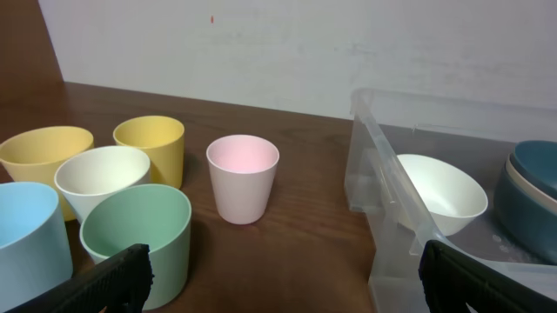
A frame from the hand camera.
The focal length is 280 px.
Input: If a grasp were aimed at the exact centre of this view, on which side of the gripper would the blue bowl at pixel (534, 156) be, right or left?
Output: right
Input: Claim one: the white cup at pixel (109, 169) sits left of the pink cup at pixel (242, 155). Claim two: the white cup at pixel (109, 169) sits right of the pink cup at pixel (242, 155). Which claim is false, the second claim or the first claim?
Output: the second claim
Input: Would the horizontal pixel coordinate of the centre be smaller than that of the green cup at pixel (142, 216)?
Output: no
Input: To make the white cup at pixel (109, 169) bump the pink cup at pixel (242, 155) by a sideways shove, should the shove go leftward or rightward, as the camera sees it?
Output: rightward
